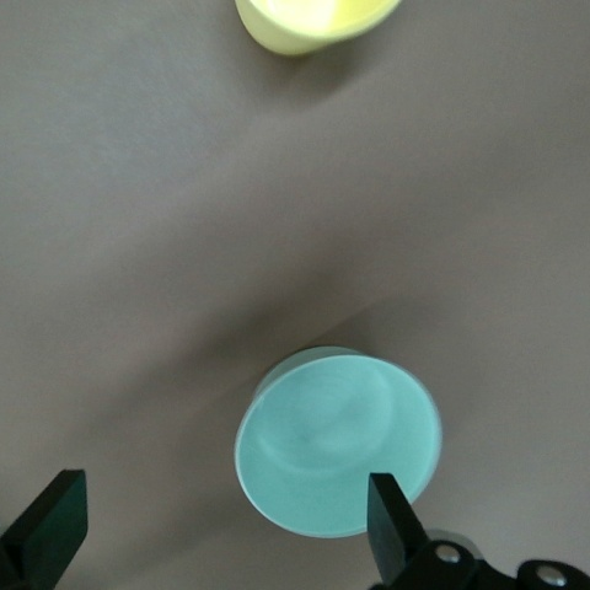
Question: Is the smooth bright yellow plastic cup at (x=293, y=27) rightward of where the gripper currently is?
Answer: Yep.

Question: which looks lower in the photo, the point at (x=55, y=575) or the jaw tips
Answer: In the photo, the point at (x=55, y=575) appears lower than the jaw tips.

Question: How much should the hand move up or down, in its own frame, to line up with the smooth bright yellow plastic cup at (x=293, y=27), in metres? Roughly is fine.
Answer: Move 0.16m up.

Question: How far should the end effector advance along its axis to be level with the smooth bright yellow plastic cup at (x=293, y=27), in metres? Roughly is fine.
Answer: 0.03m in the pointing direction.

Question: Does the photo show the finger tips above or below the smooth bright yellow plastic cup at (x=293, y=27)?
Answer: In the photo, the finger tips are below the smooth bright yellow plastic cup at (x=293, y=27).

